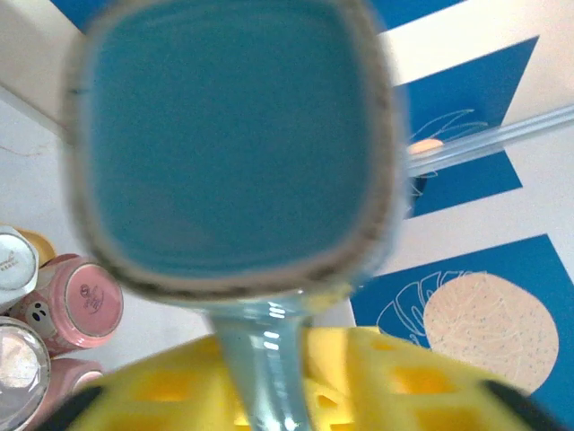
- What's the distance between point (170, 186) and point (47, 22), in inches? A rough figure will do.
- The 3D distance between point (170, 186) and point (47, 22) comes to 19 in.
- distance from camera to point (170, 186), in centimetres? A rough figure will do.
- Relative to the camera, point (170, 186) sits at a depth of 6 cm.
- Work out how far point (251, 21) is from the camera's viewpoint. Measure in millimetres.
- The depth of point (251, 21) is 60 mm.
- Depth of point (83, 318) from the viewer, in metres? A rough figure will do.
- The range from the camera to point (83, 318) is 0.32 m.
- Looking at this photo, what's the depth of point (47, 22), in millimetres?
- The depth of point (47, 22) is 408 mm.
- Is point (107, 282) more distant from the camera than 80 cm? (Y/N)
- N
